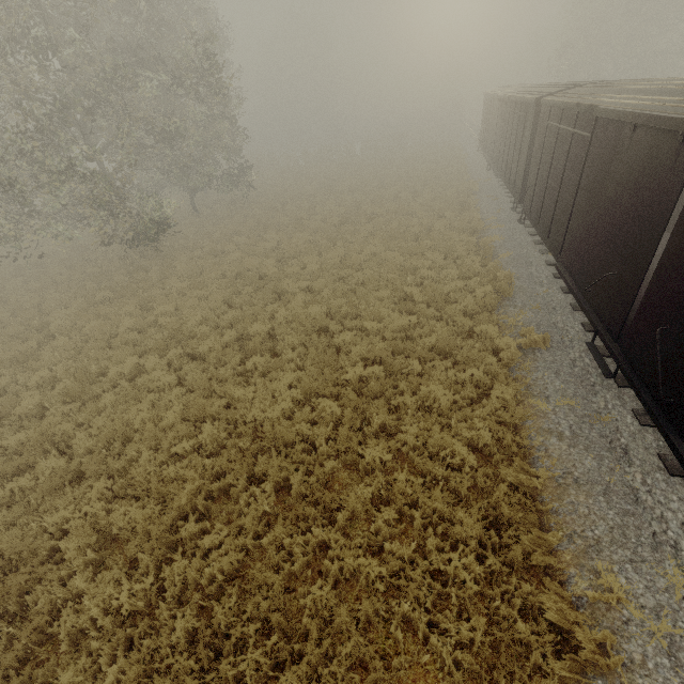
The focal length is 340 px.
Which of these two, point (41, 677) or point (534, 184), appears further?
point (534, 184)

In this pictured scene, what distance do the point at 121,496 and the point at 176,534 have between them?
204 centimetres

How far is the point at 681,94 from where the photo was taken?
5.84m

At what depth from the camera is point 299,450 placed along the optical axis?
7066mm

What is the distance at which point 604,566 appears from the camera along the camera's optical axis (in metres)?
4.56

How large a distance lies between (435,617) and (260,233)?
64.3 ft

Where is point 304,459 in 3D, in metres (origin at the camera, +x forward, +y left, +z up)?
(7.10, 0.79, -2.43)

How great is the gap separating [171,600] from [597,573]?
5991 millimetres

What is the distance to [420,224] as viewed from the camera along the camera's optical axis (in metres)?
17.0

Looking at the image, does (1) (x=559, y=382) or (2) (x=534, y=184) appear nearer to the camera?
(1) (x=559, y=382)

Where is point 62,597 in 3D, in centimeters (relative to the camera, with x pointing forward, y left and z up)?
(547, 447, -410)

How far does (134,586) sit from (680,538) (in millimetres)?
7914

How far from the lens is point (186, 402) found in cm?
873

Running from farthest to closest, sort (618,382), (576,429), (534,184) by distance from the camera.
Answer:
(534,184) > (618,382) > (576,429)

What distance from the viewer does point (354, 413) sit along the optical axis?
7.68 m

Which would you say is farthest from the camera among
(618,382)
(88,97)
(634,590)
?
(88,97)

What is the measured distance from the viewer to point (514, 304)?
10.6 metres

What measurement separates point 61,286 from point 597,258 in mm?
20931

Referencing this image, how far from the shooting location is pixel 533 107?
12.6m

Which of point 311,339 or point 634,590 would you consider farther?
point 311,339

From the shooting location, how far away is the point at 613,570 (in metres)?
4.71
